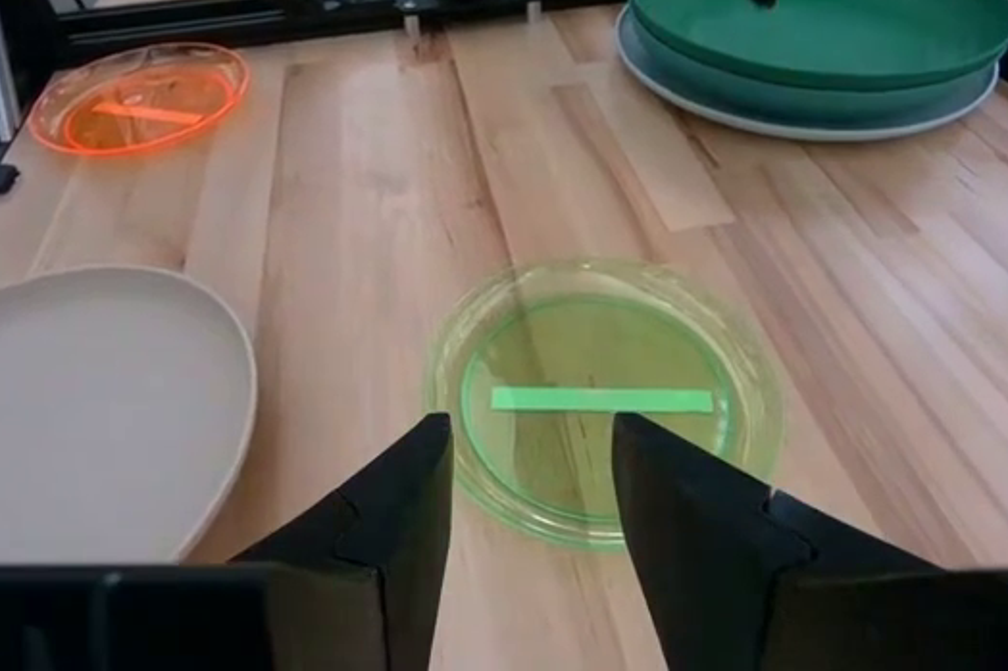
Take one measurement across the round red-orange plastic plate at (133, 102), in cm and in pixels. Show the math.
True span ≈ 15.9 cm
Edge pixels: (29, 125), (247, 76)
Span in the image = sqrt((247 - 29)^2 + (125 - 76)^2) = 223 px
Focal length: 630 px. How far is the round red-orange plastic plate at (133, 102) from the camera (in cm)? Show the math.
Depth = focal length * true span / span in the image = 630 * 15.9 / 223 = 44.9 cm
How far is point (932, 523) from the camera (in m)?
0.237
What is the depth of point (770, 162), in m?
0.387
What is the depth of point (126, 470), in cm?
26.3
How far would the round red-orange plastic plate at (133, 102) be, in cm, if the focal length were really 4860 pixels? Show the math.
Depth = focal length * true span / span in the image = 4860 * 15.9 / 223 = 346.5 cm
